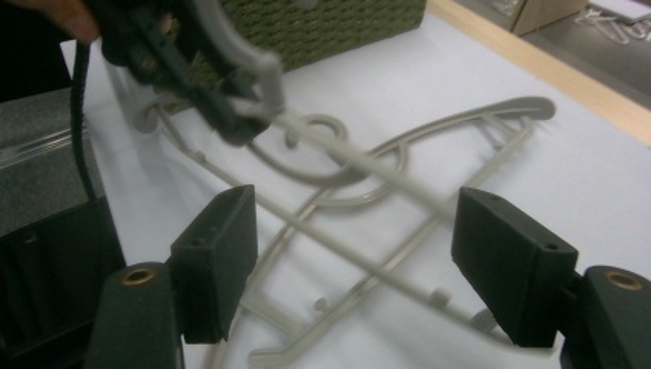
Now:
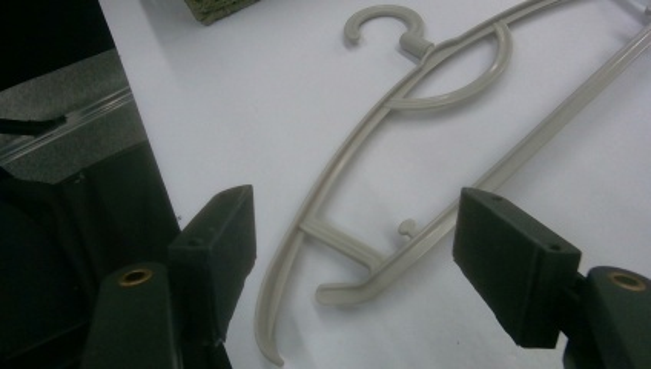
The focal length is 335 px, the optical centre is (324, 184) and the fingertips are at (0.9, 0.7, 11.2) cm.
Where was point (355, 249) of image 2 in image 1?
[280, 321]
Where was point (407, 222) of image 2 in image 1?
[321, 300]
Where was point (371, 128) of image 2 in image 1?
[301, 220]
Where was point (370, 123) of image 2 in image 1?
[301, 216]
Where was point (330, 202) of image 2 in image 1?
[267, 278]
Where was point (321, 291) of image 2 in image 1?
[252, 355]
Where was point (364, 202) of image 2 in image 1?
[292, 280]
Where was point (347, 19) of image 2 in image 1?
[290, 122]
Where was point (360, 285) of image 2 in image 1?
[283, 350]
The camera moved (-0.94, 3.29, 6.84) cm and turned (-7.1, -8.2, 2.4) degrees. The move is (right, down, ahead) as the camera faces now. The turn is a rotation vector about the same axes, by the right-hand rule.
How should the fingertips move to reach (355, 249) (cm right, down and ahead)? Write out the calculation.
Match in image 1: (280, 321)
Lens distortion: small
Corrected for the turn = (280, 321) rotated by (7.1, 8.2, -2.4) degrees = (334, 274)
Shift in y = 274 - 249 = 25 px
Pixels from centre = 274 - 184 = 90 px
Depth = (focal length * move down - pixels from centre * move ahead) / shift = (335 * 3.29 - 90 * 6.84) / 25 = (1102.15 - 615.6) / 25 = 486.55 / 25 = 19.5 cm
Right of the camera = (x - centre x) * depth / focal length = (355 - 324) * 19.5 / 335 = 1.8 cm
Down from the camera = (y - centre y) * depth / focal length = (249 - 184) * 19.5 / 335 = 3.8 cm
From the fingertips = (right, down, depth) - fingertips = (1.8, 3.8, 19.5) - (0.9, 0.7, 11.2) = (0.9, 3.1, 8.3) cm
If I closed now, would that point be between the fingertips? no
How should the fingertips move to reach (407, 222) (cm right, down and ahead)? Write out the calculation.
Match in image 1: (321, 300)
Lens distortion: small
Corrected for the turn = (321, 300) rotated by (7.1, 8.2, -2.4) degrees = (372, 255)
Shift in x = 372 - 407 = -35 px
Pixels from centre = 372 - 324 = 48 px
Depth = (focal length * move right - pixels from centre * move ahead) / shift = (335 * (-0.94) - 48 * 6.84) / (-35) = (-314.9 - 328.32) / (-35) = -643.22 / (-35) = 18.4 cm
Right of the camera = (x - centre x) * depth / focal length = (407 - 324) * 18.4 / 335 = 4.6 cm
Down from the camera = (y - centre y) * depth / focal length = (222 - 184) * 18.4 / 335 = 2.1 cm
From the fingertips = (right, down, depth) - fingertips = (4.6, 2.1, 18.4) - (0.9, 0.7, 11.2) = (3.7, 1.4, 7.2) cm
If I closed now, would that point be between the fingertips? no
